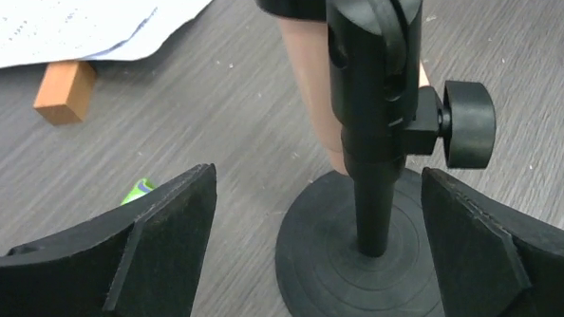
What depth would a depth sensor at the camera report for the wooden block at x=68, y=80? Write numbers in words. Thirty-one centimetres
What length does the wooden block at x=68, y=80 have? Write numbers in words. Five centimetres
